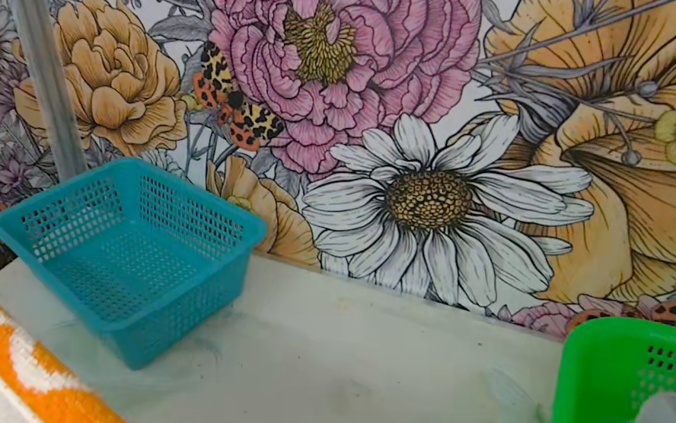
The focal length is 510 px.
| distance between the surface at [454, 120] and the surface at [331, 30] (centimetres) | 17.3 |
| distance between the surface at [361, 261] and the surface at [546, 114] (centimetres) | 29.6 |
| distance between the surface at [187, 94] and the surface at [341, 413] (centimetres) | 47.4 |
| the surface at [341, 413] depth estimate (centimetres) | 56.5 |
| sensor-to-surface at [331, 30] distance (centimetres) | 63.4 |
